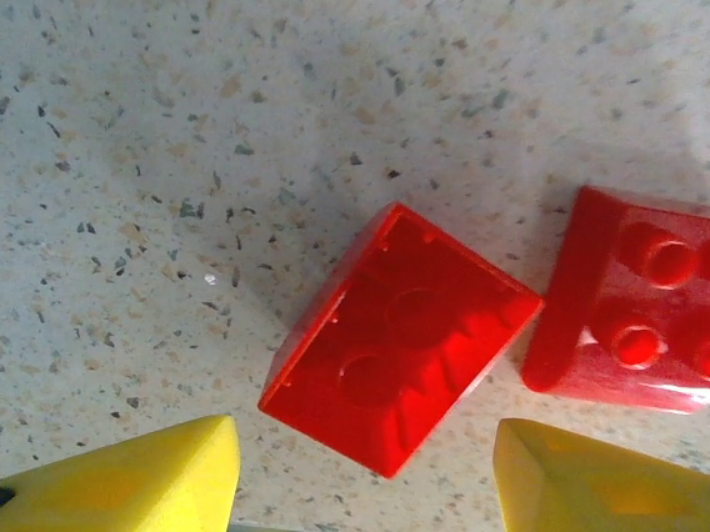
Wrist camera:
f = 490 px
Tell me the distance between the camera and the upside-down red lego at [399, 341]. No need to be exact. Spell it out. Nine centimetres.
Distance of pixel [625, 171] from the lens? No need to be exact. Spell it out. Ten centimetres.
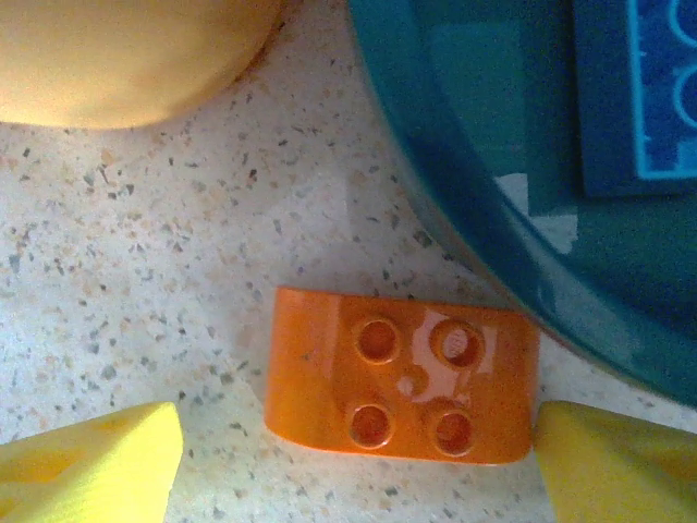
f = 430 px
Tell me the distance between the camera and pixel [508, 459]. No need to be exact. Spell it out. Nine centimetres.
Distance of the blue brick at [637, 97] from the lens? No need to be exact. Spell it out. Eight centimetres.
